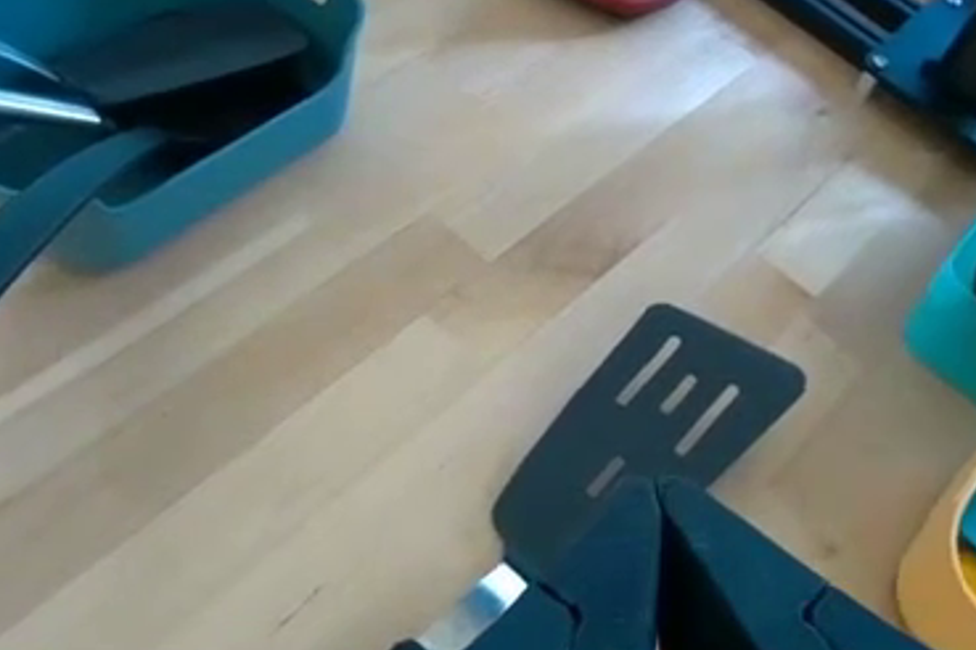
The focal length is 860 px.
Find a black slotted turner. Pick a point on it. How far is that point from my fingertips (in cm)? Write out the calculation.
Where the fingertips would meet: at (648, 515), depth ~ 11.0 cm
Black slotted turner: at (686, 392), depth ~ 41.2 cm
Ahead = object depth - fingertip depth = 41.2 - 11.0 = 30.2 cm
Right of the fingertips ~ 4.6 cm
Down from the fingertips ~ -0.6 cm
Distance = sqrt(ahead**2 + right**2 + down**2) = sqrt(30.2**2 + 4.6**2 + (-0.6)**2) = 30.6 cm
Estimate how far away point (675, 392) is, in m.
0.41
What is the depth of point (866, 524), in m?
0.44
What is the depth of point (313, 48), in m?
0.47
